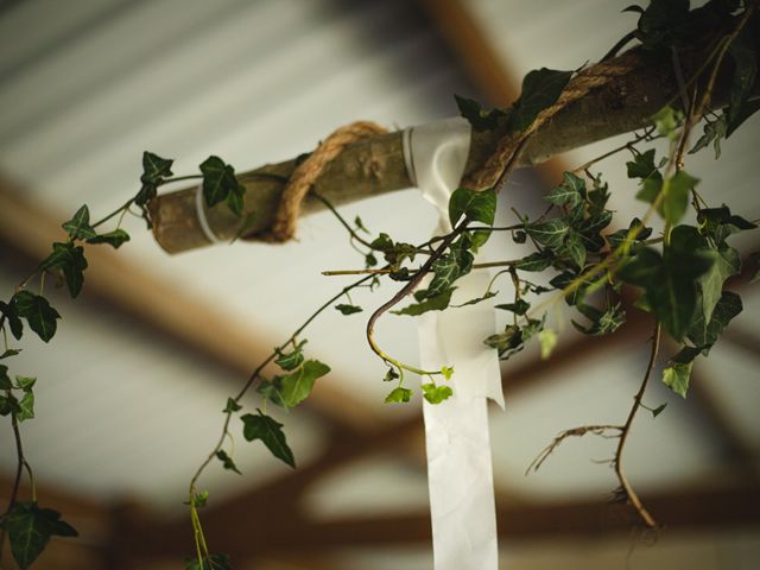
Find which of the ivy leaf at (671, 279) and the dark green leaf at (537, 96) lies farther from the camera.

dark green leaf

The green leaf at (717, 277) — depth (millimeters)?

801

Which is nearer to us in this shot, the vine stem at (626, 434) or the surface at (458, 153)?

vine stem at (626, 434)

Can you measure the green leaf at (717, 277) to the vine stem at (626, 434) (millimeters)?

154

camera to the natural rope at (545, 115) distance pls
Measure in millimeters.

873

